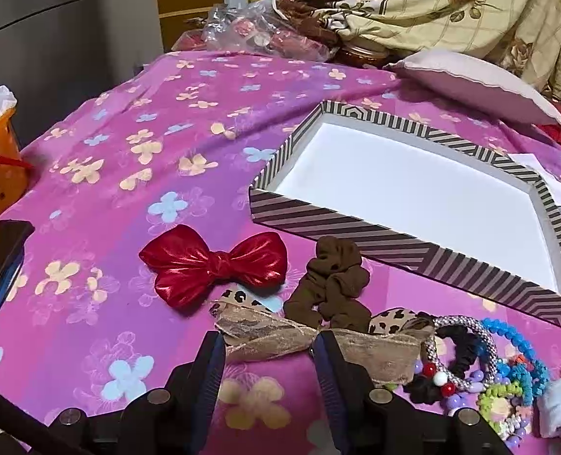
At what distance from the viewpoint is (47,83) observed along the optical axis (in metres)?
0.806

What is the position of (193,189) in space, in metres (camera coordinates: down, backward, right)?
(-0.040, -0.296, -0.088)

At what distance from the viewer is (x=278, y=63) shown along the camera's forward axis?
0.671 m

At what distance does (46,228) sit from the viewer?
0.824 feet

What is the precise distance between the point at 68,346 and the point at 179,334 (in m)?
0.092

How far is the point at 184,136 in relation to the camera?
1.163ft

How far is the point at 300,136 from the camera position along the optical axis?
1.069 ft

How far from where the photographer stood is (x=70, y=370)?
15.6 centimetres

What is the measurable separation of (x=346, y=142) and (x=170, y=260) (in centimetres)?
26.4

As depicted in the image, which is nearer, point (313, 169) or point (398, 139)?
point (313, 169)

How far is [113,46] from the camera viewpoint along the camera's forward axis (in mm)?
1235

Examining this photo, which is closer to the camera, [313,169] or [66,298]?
[66,298]

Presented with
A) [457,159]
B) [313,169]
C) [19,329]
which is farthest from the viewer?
[457,159]

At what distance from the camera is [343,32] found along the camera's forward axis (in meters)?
0.756

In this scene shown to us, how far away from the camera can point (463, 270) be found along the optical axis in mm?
199

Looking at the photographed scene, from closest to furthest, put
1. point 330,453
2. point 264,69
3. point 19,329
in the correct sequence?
point 330,453, point 19,329, point 264,69

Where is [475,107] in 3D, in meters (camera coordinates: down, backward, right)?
(-0.276, -0.526, 0.426)

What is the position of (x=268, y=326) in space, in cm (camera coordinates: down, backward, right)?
(5.5, -16.2, -0.7)

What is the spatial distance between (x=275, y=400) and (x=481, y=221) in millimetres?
274

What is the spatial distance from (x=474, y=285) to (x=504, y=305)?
0.142ft

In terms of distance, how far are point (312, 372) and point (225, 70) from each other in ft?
2.077

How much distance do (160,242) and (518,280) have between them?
28.0cm

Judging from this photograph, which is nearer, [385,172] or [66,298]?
[66,298]
